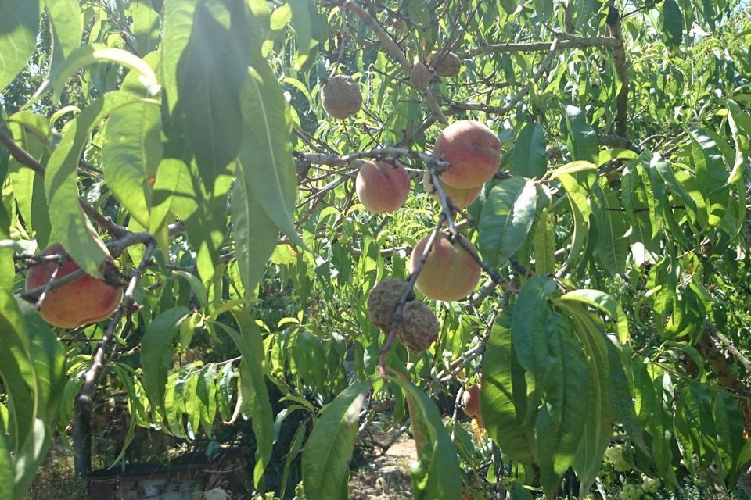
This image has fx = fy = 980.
**Question:** I'd like to know which is nearer the camera: the ripe peach at (73, 294) or the leaf with serrated edge at (68, 186). Answer in a sentence.
**Answer:** The leaf with serrated edge is the nearer one.

**Question:** Report the depth value at pixel (202, 95). Answer in a sentence.
**Answer:** I'd estimate 0.472 m.

**Question:** distance camera pixel (467, 163)
Tell me briefly.
**Answer:** About 0.882 m from the camera.

**Question:** Distance of pixel (648, 415) from the lens? Tell me briefly.
**Answer:** 0.964 m or so.

**Question:** distance camera pixel (184, 204)
Answer in a sentence.
**Answer:** That's 0.527 m.

